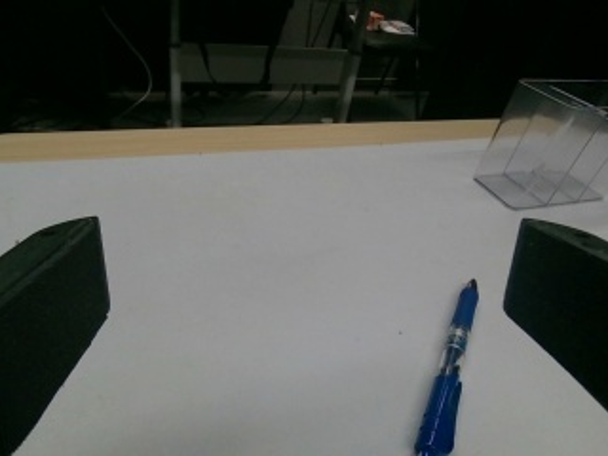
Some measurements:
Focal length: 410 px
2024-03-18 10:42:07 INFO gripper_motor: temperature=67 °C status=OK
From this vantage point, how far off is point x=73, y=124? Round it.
About 1.61 m
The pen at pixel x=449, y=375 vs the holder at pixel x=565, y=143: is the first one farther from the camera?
No
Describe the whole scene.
A white tabletop with a light wooden edge holds a blue pen and a clear plastic container. Two dark gripper jaws reach in from the left and right sides. The background is dim, with metal legs, cables and a chair with some items on it.
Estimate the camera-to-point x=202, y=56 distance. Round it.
About 1.50 m
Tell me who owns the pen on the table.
Can't tell from the photo.
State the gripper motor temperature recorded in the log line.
67 °C
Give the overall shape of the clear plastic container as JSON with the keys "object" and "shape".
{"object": "clear plastic container", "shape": "rectangular box"}
